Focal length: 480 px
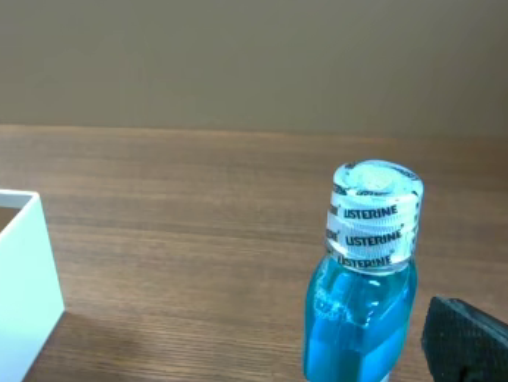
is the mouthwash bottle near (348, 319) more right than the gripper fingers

yes

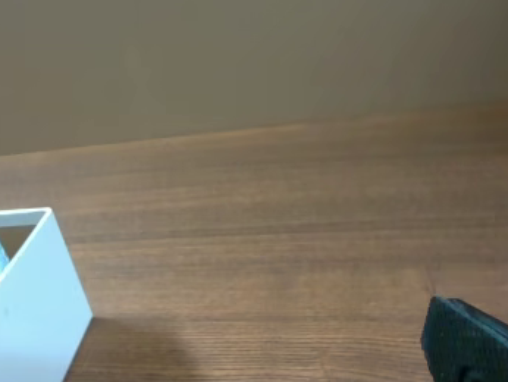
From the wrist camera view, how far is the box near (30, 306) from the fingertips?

Looks like 22.9 cm.

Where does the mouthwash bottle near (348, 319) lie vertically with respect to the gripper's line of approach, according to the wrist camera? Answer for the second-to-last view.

Moving 5.3 cm down aligns it.

